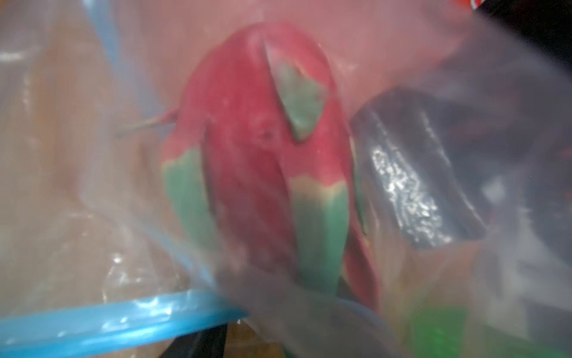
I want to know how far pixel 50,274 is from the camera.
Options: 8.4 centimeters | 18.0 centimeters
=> 8.4 centimeters
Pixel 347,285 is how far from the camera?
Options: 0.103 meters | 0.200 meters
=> 0.103 meters
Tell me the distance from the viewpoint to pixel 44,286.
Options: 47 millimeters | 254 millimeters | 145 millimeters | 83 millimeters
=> 83 millimeters
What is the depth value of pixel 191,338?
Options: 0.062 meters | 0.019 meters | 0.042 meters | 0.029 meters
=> 0.062 meters
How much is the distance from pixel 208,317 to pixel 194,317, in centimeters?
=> 0.5 centimeters.
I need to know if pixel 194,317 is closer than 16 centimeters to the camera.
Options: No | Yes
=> Yes
